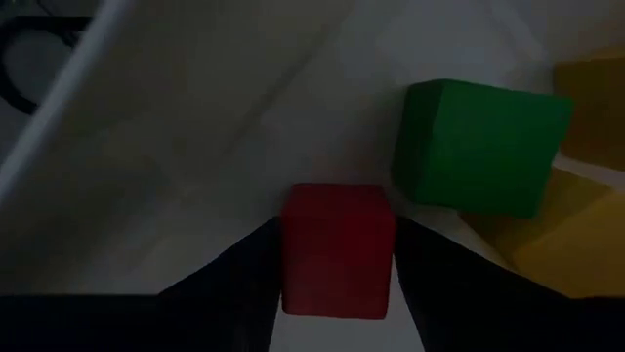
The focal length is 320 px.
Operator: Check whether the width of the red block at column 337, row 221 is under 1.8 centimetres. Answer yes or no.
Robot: no
